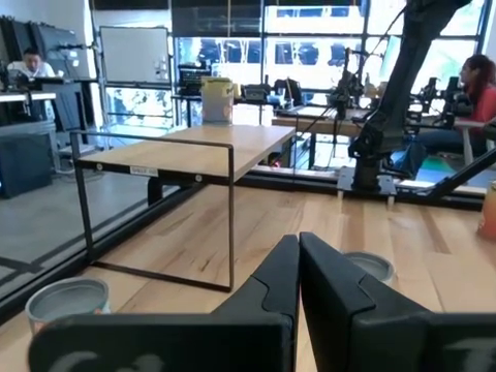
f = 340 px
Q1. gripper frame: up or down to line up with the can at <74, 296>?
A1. In the gripper's own frame, the vertical direction toward the can at <74, 296> is down.

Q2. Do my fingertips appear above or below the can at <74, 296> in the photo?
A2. The fingertips appear above the can at <74, 296> in the photo.

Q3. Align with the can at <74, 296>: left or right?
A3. The lateral correction needed for the can at <74, 296> is to the left.

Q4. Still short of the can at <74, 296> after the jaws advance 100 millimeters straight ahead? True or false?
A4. True.

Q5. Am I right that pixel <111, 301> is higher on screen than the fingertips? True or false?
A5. False.

